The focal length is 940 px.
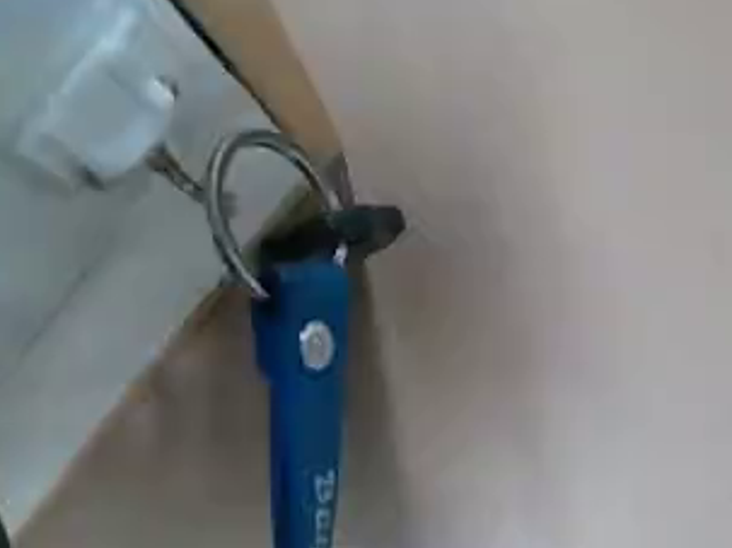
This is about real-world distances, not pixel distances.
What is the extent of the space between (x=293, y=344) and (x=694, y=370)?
18.7 cm

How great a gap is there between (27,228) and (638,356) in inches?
7.74

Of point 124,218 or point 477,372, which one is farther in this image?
point 477,372

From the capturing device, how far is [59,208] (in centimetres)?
14.4

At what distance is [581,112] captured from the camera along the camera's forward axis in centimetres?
28.7

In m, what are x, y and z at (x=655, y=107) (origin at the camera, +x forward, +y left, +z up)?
(0.285, -0.087, 0.049)

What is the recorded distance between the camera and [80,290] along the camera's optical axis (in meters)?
0.179

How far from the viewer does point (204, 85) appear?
0.510 feet

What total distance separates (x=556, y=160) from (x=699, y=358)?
73 millimetres

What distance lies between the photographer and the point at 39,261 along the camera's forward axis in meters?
0.152

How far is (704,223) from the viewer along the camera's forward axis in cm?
28.2

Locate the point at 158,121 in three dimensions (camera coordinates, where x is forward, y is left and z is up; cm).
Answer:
(13.9, 3.0, 2.2)

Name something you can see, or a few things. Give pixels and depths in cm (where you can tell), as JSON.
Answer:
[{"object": "metal ring", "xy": [223, 223]}, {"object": "small hook", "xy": [175, 167], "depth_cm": 16.1}, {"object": "key", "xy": [305, 438], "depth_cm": 12.8}]

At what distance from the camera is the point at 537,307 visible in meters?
0.285

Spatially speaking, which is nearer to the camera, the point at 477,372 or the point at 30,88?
the point at 30,88

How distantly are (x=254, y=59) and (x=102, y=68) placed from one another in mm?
50

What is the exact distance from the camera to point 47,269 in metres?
0.157

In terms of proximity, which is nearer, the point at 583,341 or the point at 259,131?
the point at 259,131
